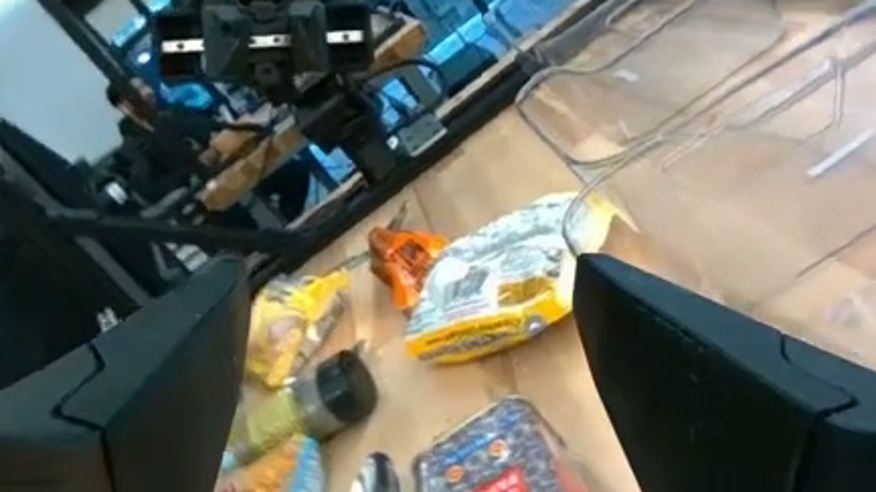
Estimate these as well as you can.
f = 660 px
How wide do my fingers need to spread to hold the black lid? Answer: 3.9 cm
